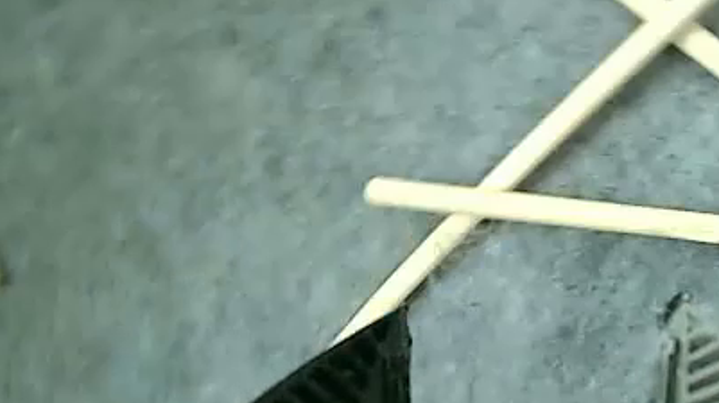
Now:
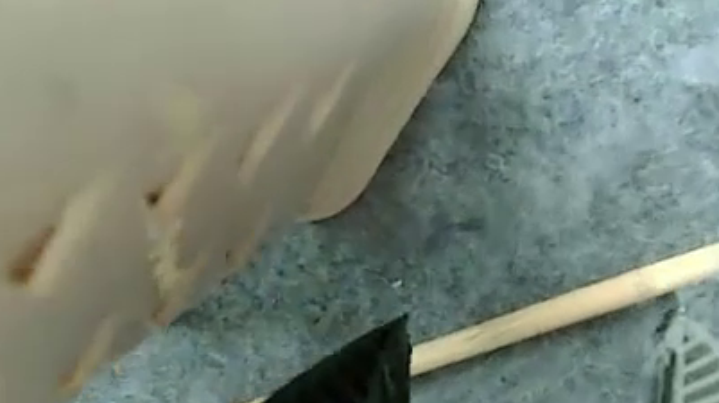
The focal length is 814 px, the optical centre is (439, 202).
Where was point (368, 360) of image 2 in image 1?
on the gripper
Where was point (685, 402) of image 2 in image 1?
on the gripper
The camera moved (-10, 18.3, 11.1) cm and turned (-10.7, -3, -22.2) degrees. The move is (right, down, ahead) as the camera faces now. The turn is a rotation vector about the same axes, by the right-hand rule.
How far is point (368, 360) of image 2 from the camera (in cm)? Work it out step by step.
Same point in image 1: it moves with the camera, so can't triangulate
Estimated depth: about 11.9 cm
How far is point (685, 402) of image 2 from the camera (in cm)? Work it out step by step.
Same point in image 1: it moves with the camera, so can't triangulate
Estimated depth: about 10.4 cm
